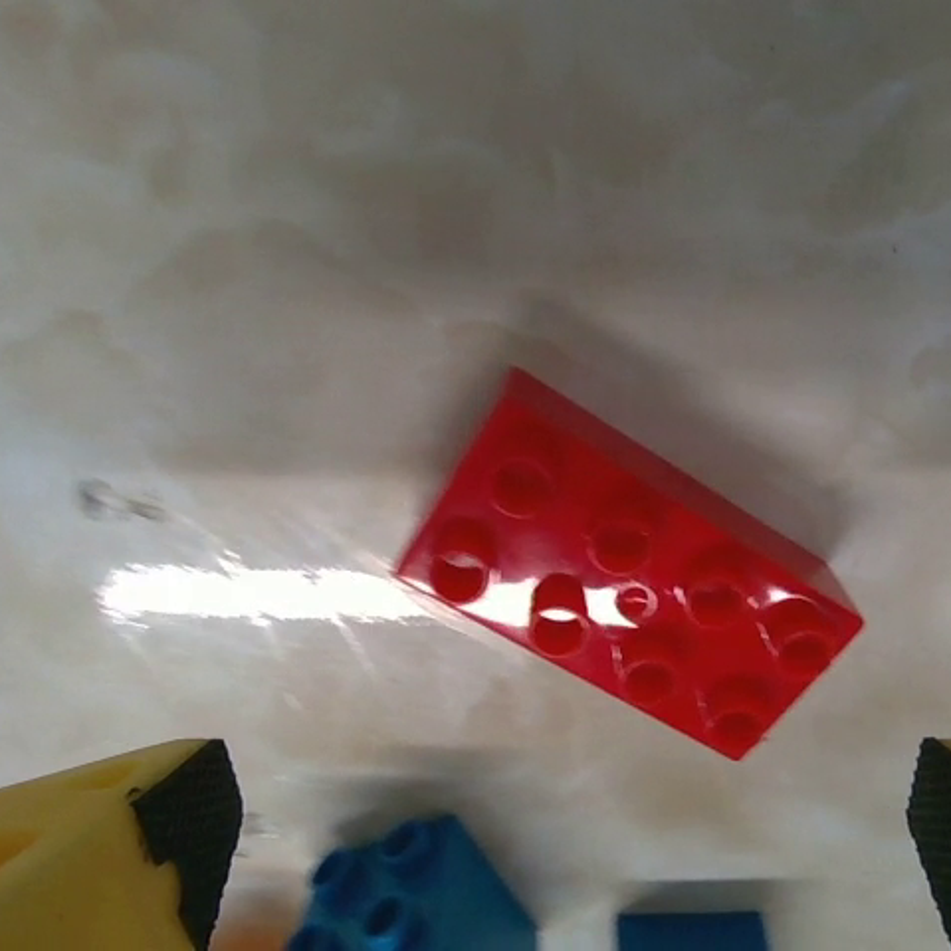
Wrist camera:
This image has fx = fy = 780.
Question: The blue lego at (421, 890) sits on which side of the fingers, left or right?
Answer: Left.

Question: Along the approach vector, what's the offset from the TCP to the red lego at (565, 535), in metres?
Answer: Approx. 0.025 m.

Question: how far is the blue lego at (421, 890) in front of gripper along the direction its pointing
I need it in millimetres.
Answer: Approx. 23 mm.

